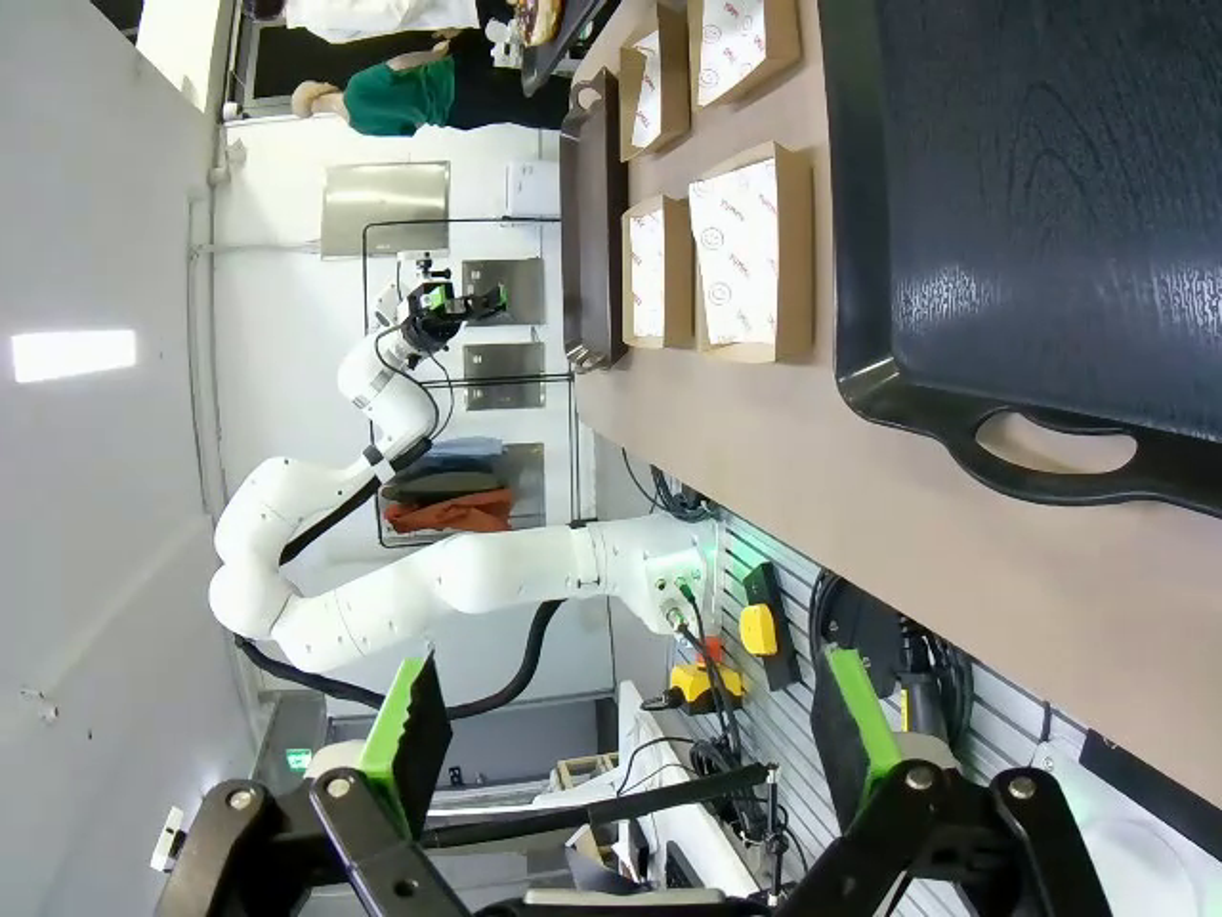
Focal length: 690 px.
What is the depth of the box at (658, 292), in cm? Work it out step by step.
Real span ≈ 14.4 cm
Opposite edges: (658, 197), (658, 346)
Apparent span = 346 - 197 = 149 px
Distance = focal length * real span / apparent span = 690 * 14.4 / 149 = 66.7 cm
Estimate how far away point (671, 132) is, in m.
0.59
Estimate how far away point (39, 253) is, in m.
1.89
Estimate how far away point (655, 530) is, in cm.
101.2
